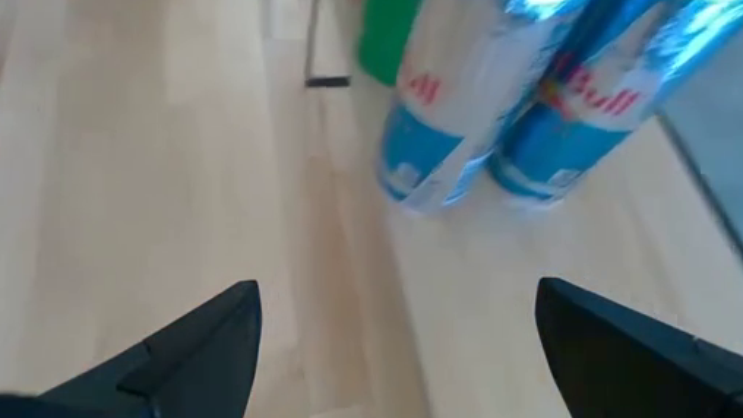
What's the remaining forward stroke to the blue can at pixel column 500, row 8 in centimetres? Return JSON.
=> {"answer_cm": 6.4}
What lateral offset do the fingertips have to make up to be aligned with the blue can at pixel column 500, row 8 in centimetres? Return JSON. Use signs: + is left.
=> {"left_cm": -3.6}
